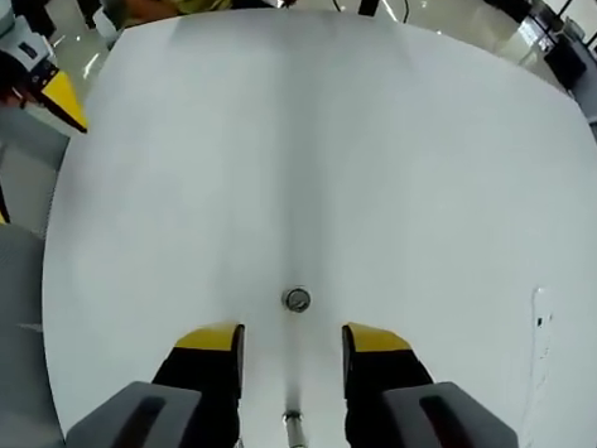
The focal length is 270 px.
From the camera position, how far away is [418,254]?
229mm

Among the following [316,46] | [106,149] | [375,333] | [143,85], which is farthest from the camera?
[316,46]

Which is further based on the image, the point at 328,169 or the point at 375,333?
the point at 328,169

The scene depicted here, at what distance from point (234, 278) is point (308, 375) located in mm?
101

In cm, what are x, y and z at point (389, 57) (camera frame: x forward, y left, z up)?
(30.1, -12.7, 22.7)

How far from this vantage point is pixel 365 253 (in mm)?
225

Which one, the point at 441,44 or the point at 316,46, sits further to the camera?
the point at 441,44

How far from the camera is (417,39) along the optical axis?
0.327 m

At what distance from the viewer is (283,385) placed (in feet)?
0.619

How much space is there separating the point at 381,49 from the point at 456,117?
0.140 meters

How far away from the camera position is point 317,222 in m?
0.227

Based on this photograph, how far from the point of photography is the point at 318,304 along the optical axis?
8.24 inches

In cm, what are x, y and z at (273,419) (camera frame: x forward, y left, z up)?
(17.9, 1.9, -16.3)

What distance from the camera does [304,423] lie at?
0.180 m

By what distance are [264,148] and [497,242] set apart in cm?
27.5

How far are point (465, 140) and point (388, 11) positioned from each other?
6.569 feet

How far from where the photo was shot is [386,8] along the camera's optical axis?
4.945 feet

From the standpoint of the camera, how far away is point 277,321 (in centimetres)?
20.3

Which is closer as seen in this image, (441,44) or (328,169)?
(328,169)

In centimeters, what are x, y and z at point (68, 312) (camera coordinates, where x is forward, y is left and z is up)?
(17.8, 22.2, -9.0)

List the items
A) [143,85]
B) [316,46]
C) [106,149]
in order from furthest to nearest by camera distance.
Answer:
[316,46]
[143,85]
[106,149]

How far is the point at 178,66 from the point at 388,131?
0.262 m

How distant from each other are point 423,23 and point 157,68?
2244mm
